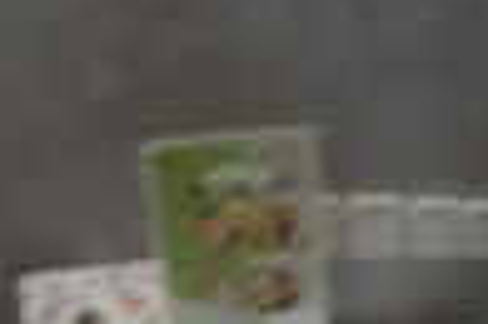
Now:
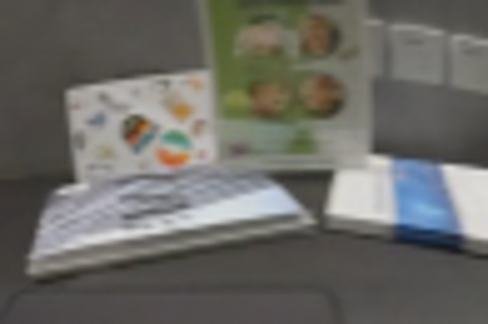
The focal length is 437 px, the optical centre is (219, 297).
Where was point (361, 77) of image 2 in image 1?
[316, 263]
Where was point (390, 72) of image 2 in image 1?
[347, 251]
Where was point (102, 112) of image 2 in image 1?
[55, 304]
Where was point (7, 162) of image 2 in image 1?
out of view
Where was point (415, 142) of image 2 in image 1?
[374, 320]
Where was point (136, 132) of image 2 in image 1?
out of view
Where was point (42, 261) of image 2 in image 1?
out of view
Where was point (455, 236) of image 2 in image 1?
out of view
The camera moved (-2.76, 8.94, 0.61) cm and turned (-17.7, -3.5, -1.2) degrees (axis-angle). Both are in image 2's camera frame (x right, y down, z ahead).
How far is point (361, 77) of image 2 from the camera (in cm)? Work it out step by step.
In image 1: (316, 263)
Lens distortion: too large to triangulate
Depth ≈ 50.2 cm
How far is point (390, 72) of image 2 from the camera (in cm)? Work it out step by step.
In image 1: (347, 251)
Lens distortion: too large to triangulate
Depth ≈ 55.4 cm
